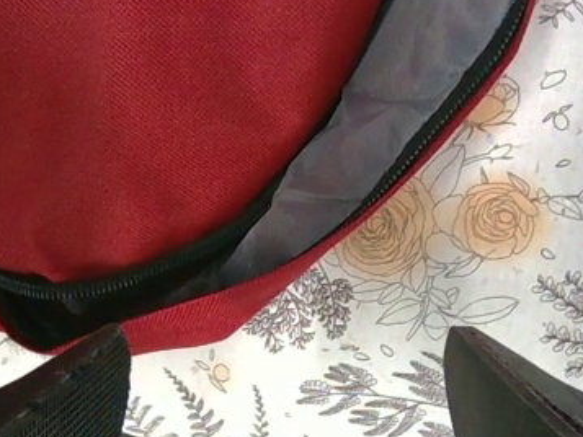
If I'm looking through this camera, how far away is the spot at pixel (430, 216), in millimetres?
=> About 249 mm.
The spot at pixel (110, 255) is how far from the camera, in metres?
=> About 0.212 m.
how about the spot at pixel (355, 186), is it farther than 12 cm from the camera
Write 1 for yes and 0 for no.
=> 1
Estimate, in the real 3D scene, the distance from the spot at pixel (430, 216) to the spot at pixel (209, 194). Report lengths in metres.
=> About 0.082 m.
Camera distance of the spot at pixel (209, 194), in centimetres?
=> About 21.2 cm.
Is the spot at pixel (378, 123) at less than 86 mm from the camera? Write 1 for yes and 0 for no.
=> 0
